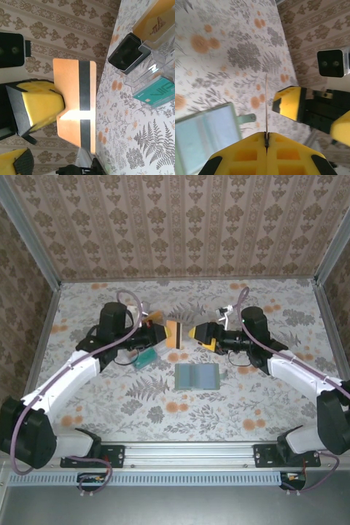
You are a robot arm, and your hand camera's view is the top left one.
Prompt: What lateral correction lines the TCP up with the tan card seen at (x=162, y=18)? No need to be exact.
Response: 9 cm right.

Prompt: Is the gripper more to the left than the small black block seen at (x=128, y=53) is? (yes/no)
Response: Yes.

Prompt: up or down in the cam view to aim at the tan card seen at (x=162, y=18)
Response: Up.

Prompt: what is distance of the small black block seen at (x=128, y=53) to the camera
No need to be exact.
Response: 32 cm.

Prompt: Depth to the tan card seen at (x=162, y=18), please. No need to be exact.
Response: 25 cm.

